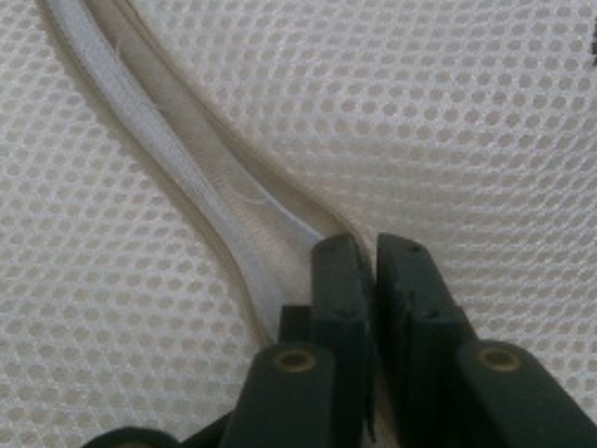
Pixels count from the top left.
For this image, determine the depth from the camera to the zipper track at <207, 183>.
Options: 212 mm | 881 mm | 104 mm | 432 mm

104 mm

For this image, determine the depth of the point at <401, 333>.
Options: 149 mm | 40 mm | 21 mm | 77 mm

77 mm

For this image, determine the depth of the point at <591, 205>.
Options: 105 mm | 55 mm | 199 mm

105 mm

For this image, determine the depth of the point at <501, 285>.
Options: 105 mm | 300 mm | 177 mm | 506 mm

105 mm

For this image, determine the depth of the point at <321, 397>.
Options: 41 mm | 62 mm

62 mm

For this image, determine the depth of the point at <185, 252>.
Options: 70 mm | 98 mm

98 mm

